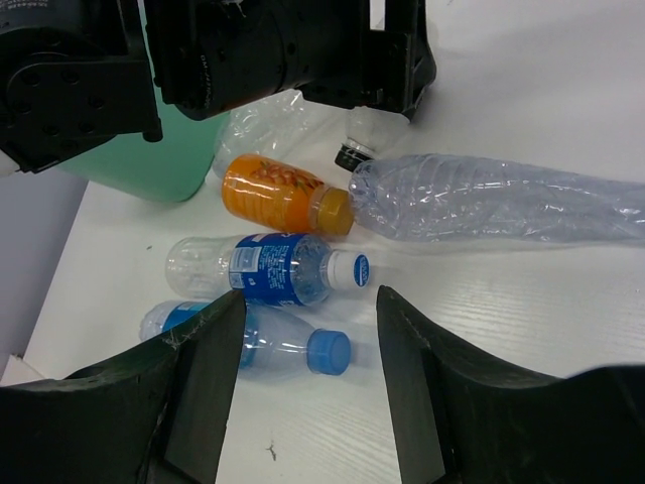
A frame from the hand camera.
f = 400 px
Horizontally in the frame, is the hand to the right or left of the orange bottle near (282,194)? right
To get the blue-capped bottle near (272,343) onto the orange bottle near (282,194), is the required image direction down or up? up
As seen in the picture, which way should the gripper move horizontally to close the gap between itself and the blue-capped bottle near (272,343)? left
Is the gripper's fingertip position past the blue-capped bottle near (272,343) after moving 1.6 inches forward? No.
